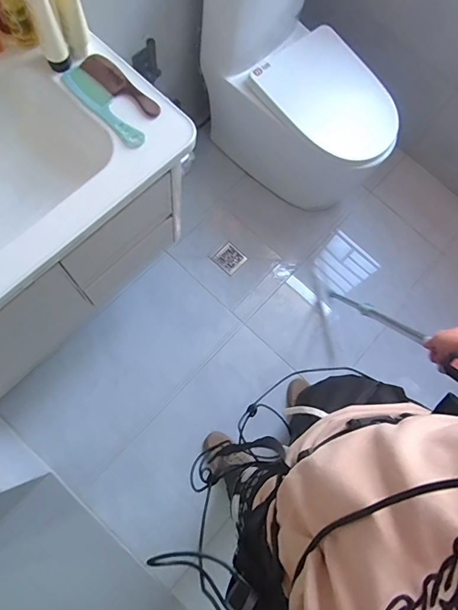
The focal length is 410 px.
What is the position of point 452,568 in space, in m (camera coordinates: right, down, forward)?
(0.126, 0.148, 0.229)

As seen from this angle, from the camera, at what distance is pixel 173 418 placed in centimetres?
154.6

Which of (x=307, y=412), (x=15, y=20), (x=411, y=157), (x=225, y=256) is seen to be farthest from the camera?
(x=411, y=157)

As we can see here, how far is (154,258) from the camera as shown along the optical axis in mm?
1573

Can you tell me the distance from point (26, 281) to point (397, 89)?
165.2cm

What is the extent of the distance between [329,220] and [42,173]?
1.175m

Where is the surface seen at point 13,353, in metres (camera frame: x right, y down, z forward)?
(-0.743, 0.168, 1.408)

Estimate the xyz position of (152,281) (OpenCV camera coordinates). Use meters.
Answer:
(-0.294, -0.092, 1.572)

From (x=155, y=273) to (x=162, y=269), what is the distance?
30 millimetres

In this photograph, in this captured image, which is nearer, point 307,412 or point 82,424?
point 307,412

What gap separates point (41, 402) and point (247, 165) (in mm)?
1211

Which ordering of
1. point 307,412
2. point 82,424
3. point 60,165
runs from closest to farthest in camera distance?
1. point 307,412
2. point 60,165
3. point 82,424

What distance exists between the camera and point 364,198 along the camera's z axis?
175.9cm

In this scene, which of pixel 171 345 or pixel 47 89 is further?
pixel 171 345

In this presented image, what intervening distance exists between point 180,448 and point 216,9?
145.1cm

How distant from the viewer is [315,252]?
157.6cm

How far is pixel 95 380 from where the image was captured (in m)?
1.504

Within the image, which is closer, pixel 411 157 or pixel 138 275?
pixel 138 275

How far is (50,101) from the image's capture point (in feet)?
2.662

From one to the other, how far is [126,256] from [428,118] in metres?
1.346

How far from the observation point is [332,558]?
0.324m

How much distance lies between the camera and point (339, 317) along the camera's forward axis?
157.0 centimetres

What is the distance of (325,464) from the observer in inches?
16.64
